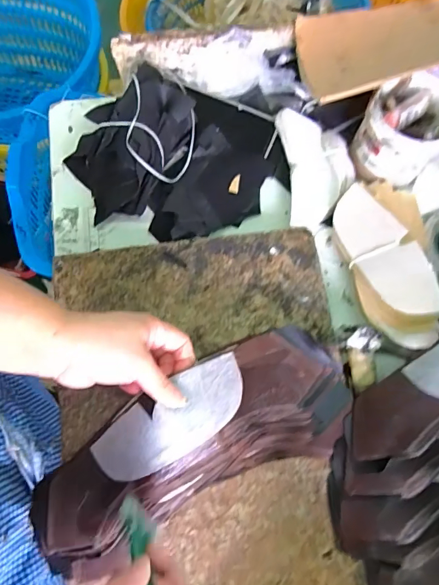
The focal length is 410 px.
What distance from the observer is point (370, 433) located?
39.3cm

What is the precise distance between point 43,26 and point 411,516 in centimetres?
142.9

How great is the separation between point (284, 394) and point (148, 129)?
324mm

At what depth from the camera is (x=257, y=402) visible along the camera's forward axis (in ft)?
1.215

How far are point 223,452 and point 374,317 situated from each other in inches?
8.69

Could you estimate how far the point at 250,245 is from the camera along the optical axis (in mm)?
478

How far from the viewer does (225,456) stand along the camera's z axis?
0.359m

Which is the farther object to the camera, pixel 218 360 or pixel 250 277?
pixel 250 277

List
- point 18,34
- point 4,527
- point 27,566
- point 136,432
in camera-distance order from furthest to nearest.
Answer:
point 18,34 > point 27,566 > point 4,527 > point 136,432

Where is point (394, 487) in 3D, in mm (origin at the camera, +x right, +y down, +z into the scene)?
(162, 181, 373)

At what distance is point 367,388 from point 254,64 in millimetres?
403

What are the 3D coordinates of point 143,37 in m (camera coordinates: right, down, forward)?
(-0.086, -0.289, 0.491)

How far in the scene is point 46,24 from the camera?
3.929 feet

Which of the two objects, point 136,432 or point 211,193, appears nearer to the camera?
point 136,432

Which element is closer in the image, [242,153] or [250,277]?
[250,277]

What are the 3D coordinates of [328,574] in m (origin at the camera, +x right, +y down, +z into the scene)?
(0.103, 0.267, 0.376)

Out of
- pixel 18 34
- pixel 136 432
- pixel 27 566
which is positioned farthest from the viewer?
pixel 18 34

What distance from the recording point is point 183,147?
53.3cm

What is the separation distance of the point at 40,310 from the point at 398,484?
13.64 inches

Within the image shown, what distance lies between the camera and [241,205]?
0.513 meters

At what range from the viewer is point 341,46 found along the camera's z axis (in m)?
0.515

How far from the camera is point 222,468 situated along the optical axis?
0.369m

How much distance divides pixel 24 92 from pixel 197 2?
1.998ft
